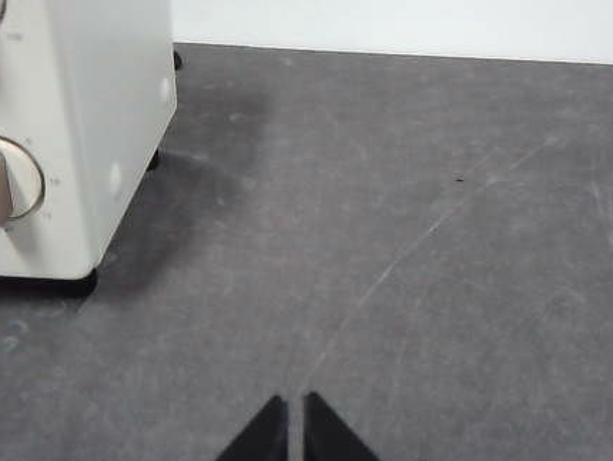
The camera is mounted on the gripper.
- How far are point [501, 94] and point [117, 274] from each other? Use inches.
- 16.7 in
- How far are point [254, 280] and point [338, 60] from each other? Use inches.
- 15.7 in
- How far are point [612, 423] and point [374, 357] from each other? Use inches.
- 4.1 in
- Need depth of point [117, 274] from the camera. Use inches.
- 13.5 in
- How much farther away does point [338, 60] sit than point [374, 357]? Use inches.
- 15.0 in
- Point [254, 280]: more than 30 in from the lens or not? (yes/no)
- no
